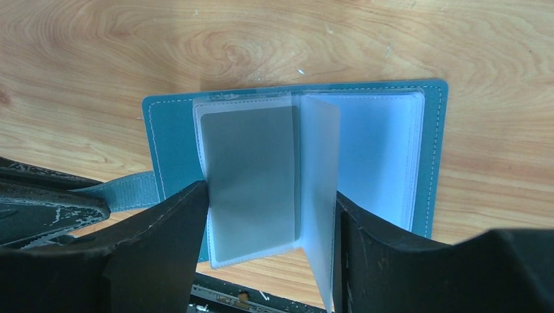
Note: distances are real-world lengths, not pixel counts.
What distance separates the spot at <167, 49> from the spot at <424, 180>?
Roughly 16.8 cm in a straight line.

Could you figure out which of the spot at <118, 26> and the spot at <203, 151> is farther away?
The spot at <118, 26> is more distant.

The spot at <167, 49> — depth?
It's 17.2 cm away.

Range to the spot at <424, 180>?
I'd estimate 15.0 cm.

